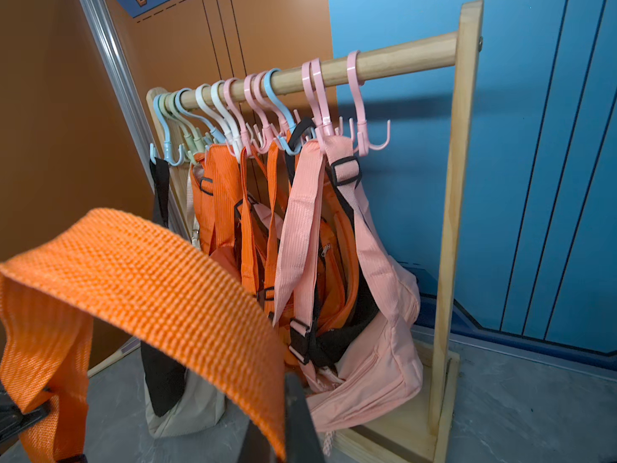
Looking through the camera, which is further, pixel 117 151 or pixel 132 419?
pixel 117 151

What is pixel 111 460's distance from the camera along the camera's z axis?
52.8 centimetres

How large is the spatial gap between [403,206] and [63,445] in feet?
1.992

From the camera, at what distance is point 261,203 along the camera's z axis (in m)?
0.519

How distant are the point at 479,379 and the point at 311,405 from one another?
0.373 meters

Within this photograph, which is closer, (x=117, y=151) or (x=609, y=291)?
(x=609, y=291)

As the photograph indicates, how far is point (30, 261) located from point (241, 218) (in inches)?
17.22

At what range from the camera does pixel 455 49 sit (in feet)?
0.898

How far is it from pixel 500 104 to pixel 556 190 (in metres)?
0.165

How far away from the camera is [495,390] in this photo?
573 millimetres

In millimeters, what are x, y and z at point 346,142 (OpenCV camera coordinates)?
(45, -105, 361)

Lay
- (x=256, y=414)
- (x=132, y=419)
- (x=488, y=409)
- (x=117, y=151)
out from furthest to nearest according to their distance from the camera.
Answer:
(x=117, y=151) > (x=132, y=419) > (x=488, y=409) > (x=256, y=414)

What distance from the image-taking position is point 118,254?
0.064m

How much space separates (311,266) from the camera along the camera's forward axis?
43.9 cm

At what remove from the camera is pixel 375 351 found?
411 millimetres

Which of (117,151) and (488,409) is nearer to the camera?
(488,409)

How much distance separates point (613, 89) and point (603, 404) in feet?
1.565

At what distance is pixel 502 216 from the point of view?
0.562m

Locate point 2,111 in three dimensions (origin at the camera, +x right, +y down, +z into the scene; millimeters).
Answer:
(-656, -239, 539)

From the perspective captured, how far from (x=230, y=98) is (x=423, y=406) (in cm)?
61.3

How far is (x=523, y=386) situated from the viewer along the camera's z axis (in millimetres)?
574

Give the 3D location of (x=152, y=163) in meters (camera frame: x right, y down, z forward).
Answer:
(-0.302, -0.123, 0.516)

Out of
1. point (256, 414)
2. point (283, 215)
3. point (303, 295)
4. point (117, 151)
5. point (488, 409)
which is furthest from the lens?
point (117, 151)
